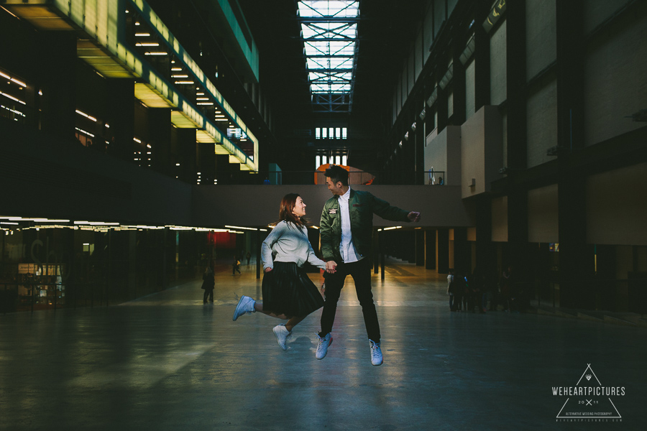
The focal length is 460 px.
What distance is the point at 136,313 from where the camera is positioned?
12.5 m

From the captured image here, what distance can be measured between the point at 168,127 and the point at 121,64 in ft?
22.3

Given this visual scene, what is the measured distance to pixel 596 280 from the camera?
42.7 ft

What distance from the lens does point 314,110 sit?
58.2 metres

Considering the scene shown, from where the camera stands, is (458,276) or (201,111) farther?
(201,111)

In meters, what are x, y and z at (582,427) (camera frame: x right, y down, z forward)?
(1.72, 1.41, 3.07)

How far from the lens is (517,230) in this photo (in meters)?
19.7

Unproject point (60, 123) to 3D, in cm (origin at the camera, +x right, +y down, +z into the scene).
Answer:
(-766, -266, 1341)

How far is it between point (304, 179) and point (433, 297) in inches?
438

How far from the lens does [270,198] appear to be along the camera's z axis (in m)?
26.8

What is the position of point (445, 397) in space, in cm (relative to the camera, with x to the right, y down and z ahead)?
(97, 145, 366)

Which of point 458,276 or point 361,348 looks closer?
point 361,348

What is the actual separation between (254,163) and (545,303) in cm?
3197

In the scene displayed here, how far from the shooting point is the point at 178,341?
6379mm

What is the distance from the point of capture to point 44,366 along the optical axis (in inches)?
182

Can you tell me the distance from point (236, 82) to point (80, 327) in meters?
29.3

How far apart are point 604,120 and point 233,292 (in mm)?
16220

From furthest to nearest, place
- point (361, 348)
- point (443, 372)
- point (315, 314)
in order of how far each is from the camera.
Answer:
1. point (315, 314)
2. point (361, 348)
3. point (443, 372)

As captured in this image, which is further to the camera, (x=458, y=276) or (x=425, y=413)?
(x=458, y=276)

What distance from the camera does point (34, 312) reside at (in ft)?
42.1

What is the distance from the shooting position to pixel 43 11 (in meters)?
12.2

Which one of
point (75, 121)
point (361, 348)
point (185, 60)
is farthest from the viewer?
point (185, 60)

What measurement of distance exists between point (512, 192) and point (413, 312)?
944 cm
